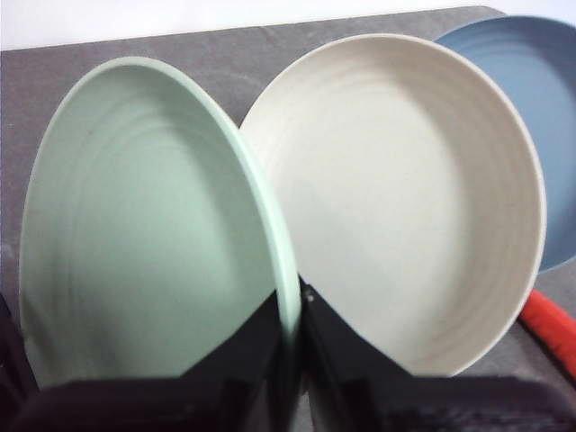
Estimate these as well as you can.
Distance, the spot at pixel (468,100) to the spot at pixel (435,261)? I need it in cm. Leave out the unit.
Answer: 8.4
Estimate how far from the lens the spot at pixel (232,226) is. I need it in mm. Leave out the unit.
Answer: 152
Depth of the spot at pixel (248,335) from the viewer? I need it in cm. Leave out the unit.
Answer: 9.6
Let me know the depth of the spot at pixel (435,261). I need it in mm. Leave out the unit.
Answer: 222
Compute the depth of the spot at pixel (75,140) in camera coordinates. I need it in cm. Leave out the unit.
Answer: 19.2
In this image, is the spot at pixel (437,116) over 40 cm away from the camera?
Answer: no
